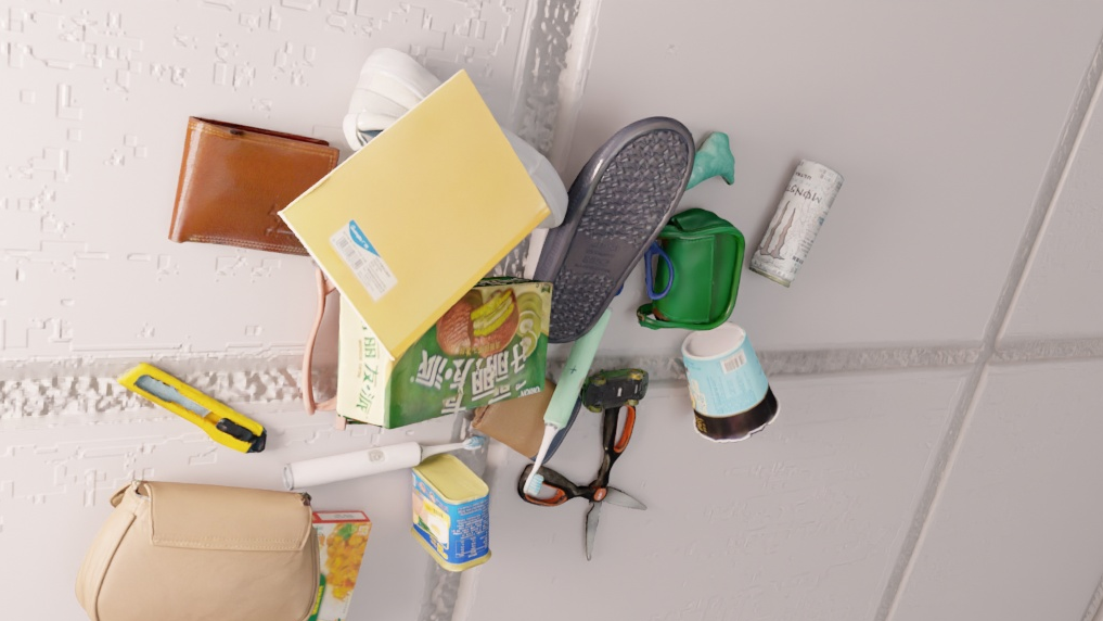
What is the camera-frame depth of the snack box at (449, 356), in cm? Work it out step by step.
Edge pixels: (337, 370), (548, 338)
Physical span across the view ≈ 19.7 cm
Span in pixels = √((548 − 337)² + (370 − 338)²) = 213 px
Focal length ≈ 1000 px
Depth = focal length × physical span / span in pixels = 1000 × 19.7 / 213 = 92.5 cm
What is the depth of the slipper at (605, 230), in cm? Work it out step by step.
Edge pixels: (688, 128), (548, 338)
Physical span across the view ≈ 25.6 cm
Span in pixels = √((688 − 548)² + (338 − 128)²) = 252 px
Depth = focal length × physical span / span in pixels = 1000 × 25.6 / 252 = 101.6 cm
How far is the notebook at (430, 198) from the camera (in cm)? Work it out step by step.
Edge pixels: (332, 284), (511, 143)
Physical span across the view ≈ 18.5 cm
Span in pixels = √((511 − 332)² + (284 − 143)²) = 228 px
Depth = focal length × physical span / span in pixels = 1000 × 18.5 / 228 = 81.1 cm
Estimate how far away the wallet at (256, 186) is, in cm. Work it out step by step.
Edge pixels: (185, 139), (337, 165)
Physical span across the view ≈ 12.6 cm
Span in pixels = √((337 − 185)² + (165 − 139)²) = 154 px
Depth = focal length × physical span / span in pixels = 1000 × 12.6 / 154 = 81.8 cm
